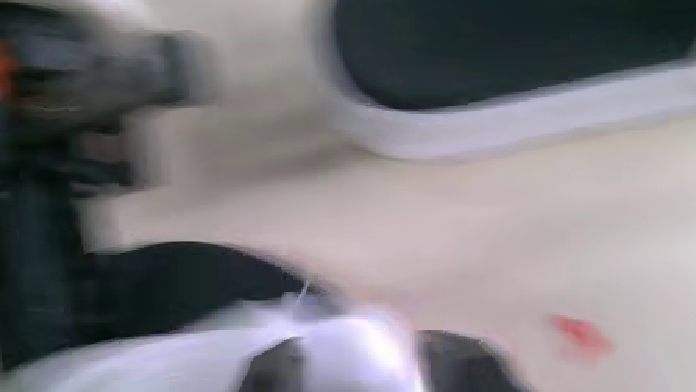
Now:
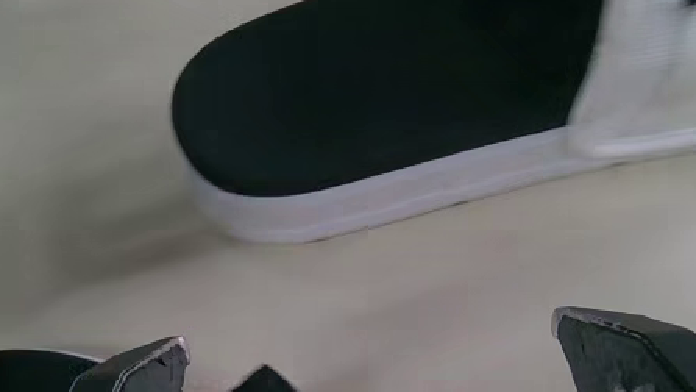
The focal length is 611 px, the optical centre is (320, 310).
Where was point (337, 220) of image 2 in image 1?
[469, 142]
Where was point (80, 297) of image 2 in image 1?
[226, 200]
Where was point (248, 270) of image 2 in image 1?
[384, 184]
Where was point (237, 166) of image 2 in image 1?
[385, 84]
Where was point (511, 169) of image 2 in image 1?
[640, 101]
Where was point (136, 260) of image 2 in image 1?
[277, 169]
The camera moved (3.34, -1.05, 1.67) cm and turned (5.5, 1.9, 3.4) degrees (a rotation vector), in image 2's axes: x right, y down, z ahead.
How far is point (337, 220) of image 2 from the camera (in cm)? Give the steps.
Match in image 1: (469, 142)
Lens distortion: small
Without the rotation = (469, 142) rotated by (-5.5, -1.9, -3.4) degrees = (437, 197)
Parallax in x = 437 - 337 = 100 px
Pixels from centre = 437 - 320 = 117 px
Depth = (focal length · move right - pixels from centre · move ahead) / parallax = (611 · 3.34 - 117 · 1.67) / 100 = (2040.74 - 195.39) / 100 = 1845.35 / 100 = 18.5 cm
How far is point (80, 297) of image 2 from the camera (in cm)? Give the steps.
Match in image 1: (226, 200)
Lens distortion: small
Without the rotation = (226, 200) rotated by (-5.5, -1.9, -3.4) degrees = (202, 266)
Parallax in x = 202 - 80 = 122 px
Pixels from centre = 202 - 320 = -118 px
Depth = (focal length · move right - pixels from centre · move ahead) / parallax = (611 · 3.34 - (-118) · 1.67) / 122 = (2040.74 - (-197.06)) / 122 = 2237.8 / 122 = 18.3 cm
